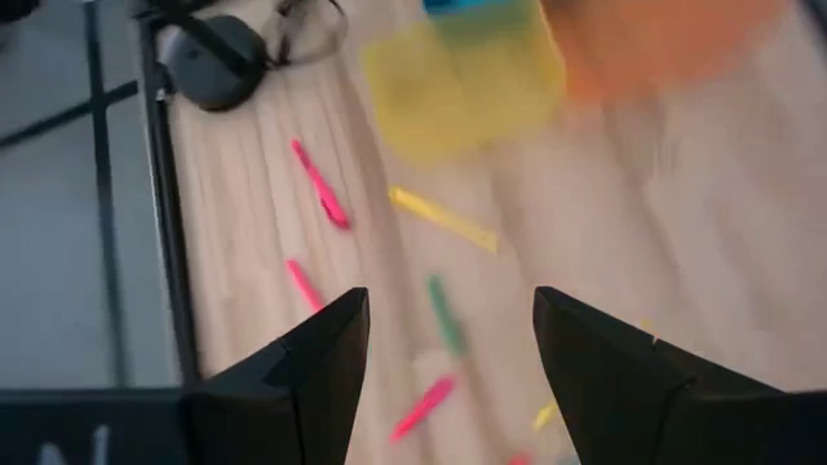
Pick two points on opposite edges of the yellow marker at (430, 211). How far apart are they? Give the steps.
Physical size ≈ 13.1 cm
Edge pixels: (389, 191), (497, 245)
Size in pixels = sqrt((497 - 389)^2 + (245 - 191)^2) = 121 px
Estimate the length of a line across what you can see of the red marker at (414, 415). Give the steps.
Physical size ≈ 9.0 cm
Edge pixels: (390, 439), (453, 377)
Size in pixels = sqrt((453 - 390)^2 + (439 - 377)^2) = 88 px
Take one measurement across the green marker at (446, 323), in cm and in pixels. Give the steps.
Physical size ≈ 8.6 cm
Edge pixels: (428, 278), (460, 355)
Size in pixels = sqrt((460 - 428)^2 + (355 - 278)^2) = 83 px
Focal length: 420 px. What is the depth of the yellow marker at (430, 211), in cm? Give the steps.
Distance from the camera = focal length * physical size / size in pixels = 420 * 13.1 / 121 = 45.5 cm
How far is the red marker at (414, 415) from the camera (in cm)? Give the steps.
Distance from the camera = focal length * physical size / size in pixels = 420 * 9.0 / 88 = 43.0 cm
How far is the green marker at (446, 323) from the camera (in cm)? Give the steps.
Distance from the camera = focal length * physical size / size in pixels = 420 * 8.6 / 83 = 43.5 cm
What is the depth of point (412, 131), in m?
0.48
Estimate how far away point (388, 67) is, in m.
0.47
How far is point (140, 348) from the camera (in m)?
1.52
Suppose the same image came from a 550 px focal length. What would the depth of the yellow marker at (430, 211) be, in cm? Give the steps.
Distance from the camera = focal length * physical size / size in pixels = 550 * 13.1 / 121 = 59.5 cm
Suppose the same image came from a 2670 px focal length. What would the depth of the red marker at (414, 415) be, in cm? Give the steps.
Distance from the camera = focal length * physical size / size in pixels = 2670 * 9.0 / 88 = 273.1 cm
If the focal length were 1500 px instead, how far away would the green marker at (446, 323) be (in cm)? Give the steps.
Distance from the camera = focal length * physical size / size in pixels = 1500 * 8.6 / 83 = 155.4 cm
